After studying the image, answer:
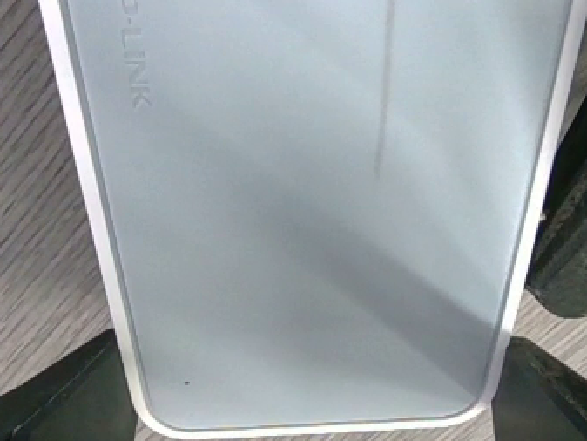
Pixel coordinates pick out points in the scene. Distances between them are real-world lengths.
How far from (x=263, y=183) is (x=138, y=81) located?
2.3 cm

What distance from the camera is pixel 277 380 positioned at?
0.137m

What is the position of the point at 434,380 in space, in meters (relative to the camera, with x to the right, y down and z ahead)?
(0.026, 0.030, 0.138)

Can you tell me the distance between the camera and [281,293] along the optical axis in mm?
125

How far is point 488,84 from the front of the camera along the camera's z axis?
4.11 inches

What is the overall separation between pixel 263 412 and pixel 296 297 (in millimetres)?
29

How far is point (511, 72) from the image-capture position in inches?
4.08

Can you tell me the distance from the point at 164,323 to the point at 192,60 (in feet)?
0.156

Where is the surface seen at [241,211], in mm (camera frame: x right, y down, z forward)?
(-8, -1, 115)

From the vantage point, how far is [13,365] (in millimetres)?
165

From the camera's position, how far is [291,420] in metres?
0.143

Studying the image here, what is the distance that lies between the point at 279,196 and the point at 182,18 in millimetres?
30

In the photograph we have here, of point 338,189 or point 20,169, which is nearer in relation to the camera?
point 338,189

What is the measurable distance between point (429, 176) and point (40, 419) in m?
0.064

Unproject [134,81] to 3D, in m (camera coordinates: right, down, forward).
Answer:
(-0.021, -0.019, 0.103)

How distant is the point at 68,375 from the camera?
0.115 meters

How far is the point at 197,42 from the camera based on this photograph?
0.100 m

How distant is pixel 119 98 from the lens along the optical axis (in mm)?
104

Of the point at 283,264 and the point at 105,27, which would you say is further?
the point at 283,264
